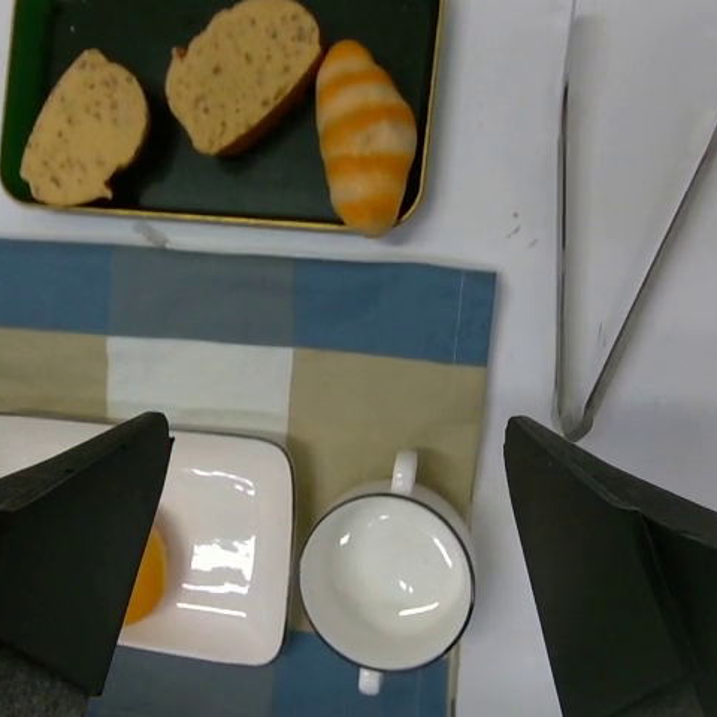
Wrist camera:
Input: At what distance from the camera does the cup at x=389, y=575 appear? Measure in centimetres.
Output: 38.5 cm
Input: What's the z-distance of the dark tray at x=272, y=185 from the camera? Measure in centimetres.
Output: 40.2 cm
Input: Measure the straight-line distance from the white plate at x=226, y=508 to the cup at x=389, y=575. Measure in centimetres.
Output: 11.9 cm
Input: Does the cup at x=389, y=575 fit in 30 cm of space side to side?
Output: yes
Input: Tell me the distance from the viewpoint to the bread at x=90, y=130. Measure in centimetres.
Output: 40.6 cm
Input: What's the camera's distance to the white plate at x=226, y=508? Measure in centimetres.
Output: 40.1 cm
